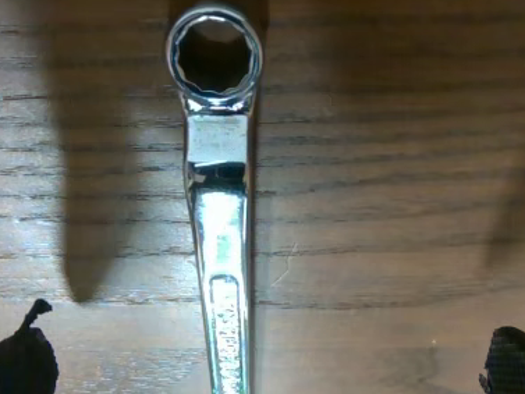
* **offset from gripper axis to the shiny metal wrench near [212, 48]:** left by 8 millimetres, then up by 63 millimetres
* **estimated depth of the shiny metal wrench near [212, 48]:** 73 millimetres
